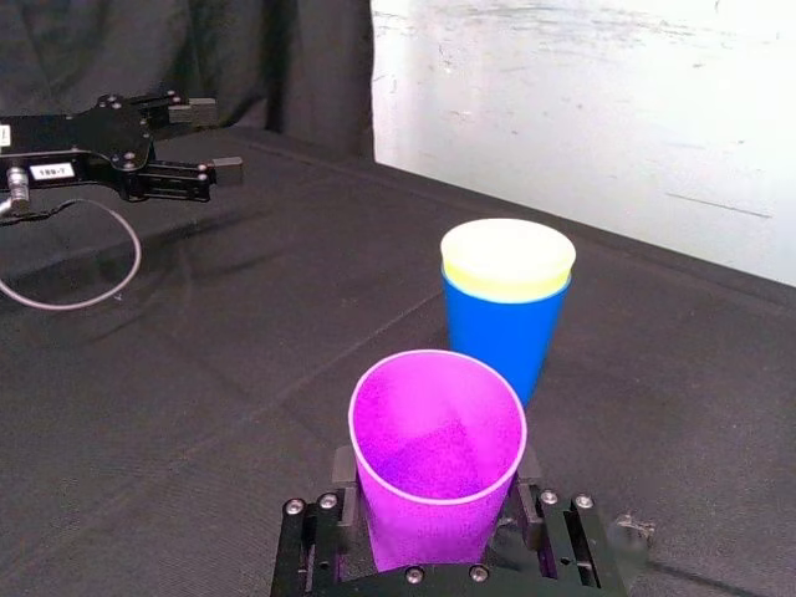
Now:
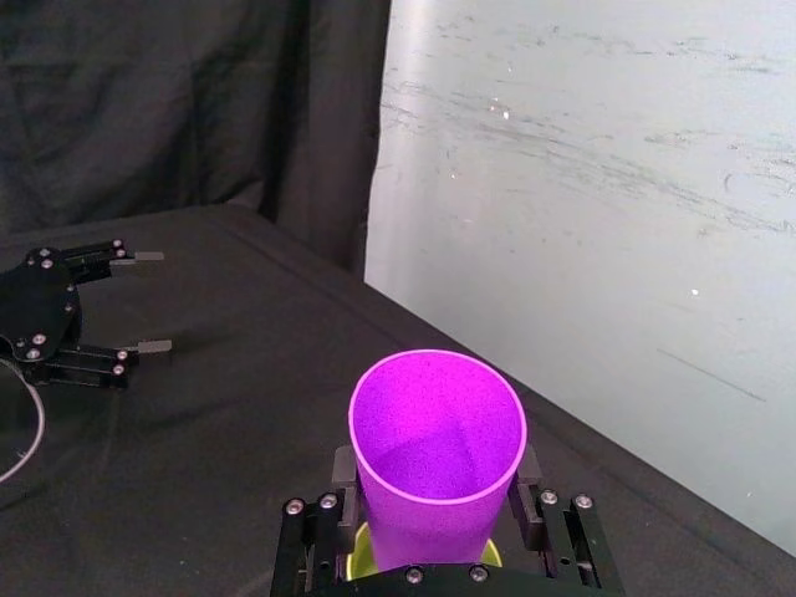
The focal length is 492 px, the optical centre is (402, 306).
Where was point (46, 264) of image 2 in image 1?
[116, 106]
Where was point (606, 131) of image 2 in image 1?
out of view
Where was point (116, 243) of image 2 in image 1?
[170, 92]
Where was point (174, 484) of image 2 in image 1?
[255, 303]
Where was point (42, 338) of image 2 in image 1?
[132, 155]
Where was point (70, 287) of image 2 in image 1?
[143, 121]
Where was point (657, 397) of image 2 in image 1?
[668, 241]
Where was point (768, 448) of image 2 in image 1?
[776, 262]
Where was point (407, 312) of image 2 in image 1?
[428, 179]
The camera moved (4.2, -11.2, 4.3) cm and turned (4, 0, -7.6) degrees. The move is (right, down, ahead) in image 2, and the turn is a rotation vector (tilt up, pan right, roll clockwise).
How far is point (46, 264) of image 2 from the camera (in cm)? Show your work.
Match in image 1: (116, 106)
Lens distortion: small
Without the rotation = (116, 106) rotated by (-4, 0, 7.6) degrees = (150, 110)
Parallax in y = 110 − 264 = -154 px
Pixels from centre = 110 − 306 = -196 px
Depth = (focal length × move down − pixels from centre × move ahead) / parallax = (492 × (-11.2) − (-196) × 4.3) / (-154) = (-5510.4 − (-842.8)) / (-154) = -4667.6 / (-154) = 30.3 cm
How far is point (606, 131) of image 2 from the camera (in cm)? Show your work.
Match in image 1: out of view, so can't triangulate
Depth by eye ≈ 59.2 cm
